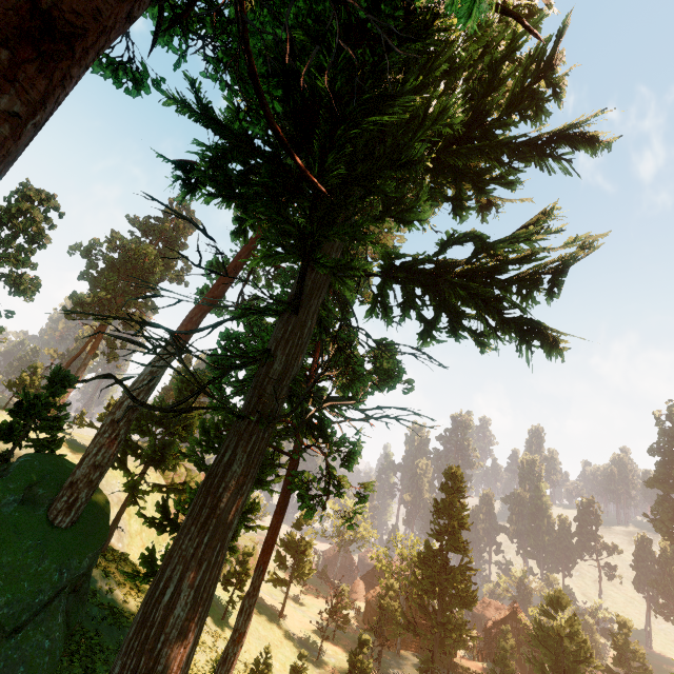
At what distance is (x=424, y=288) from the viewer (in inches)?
590

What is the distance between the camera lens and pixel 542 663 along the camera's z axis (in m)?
35.1

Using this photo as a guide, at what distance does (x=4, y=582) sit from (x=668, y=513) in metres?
103

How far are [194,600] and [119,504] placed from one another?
3675 cm

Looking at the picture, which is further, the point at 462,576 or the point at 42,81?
the point at 462,576

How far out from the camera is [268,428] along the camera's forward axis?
35.3ft

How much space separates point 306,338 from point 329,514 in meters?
66.5

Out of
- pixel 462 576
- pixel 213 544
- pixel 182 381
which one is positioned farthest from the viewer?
pixel 462 576

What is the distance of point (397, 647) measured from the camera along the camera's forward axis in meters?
44.9

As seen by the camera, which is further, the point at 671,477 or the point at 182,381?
the point at 671,477

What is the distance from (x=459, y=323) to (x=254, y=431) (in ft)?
34.7

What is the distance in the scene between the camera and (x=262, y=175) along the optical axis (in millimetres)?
9984

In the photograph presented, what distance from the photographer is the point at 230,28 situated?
6.23 metres

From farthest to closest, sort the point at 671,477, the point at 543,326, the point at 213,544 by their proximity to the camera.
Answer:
the point at 671,477 > the point at 543,326 > the point at 213,544

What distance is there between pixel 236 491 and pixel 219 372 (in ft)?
13.3

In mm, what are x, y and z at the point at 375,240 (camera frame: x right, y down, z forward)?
(3516, -8815, 30828)

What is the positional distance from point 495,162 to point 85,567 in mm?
27482

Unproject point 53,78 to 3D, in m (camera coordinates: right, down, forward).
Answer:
(-1.10, -1.00, 1.31)

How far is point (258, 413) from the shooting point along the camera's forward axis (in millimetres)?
10672

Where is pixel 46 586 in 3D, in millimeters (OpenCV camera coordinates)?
(-12988, 11149, 15086)

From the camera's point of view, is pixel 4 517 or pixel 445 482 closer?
pixel 4 517

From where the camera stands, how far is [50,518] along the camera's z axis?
17.4 meters

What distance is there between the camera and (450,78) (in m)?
11.0
